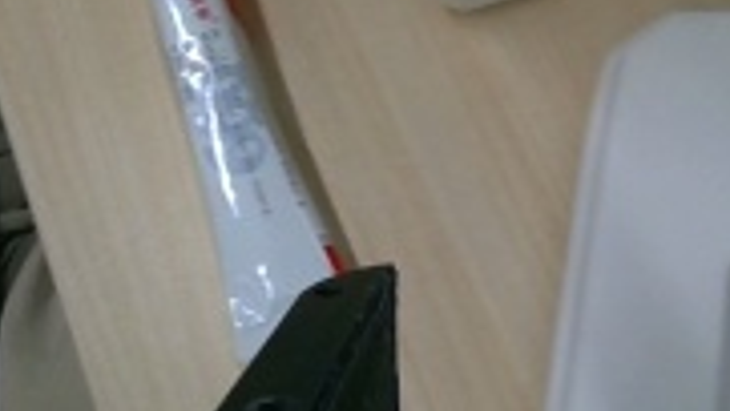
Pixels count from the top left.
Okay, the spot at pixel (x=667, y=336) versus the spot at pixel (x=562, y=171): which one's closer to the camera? the spot at pixel (x=667, y=336)
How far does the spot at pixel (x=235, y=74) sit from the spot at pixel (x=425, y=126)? approximately 2.1 inches
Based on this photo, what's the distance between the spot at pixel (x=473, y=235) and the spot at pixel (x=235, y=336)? approximately 2.7 inches
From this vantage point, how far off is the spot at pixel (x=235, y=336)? approximately 9.3 inches
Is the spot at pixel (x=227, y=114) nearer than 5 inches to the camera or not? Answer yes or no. no
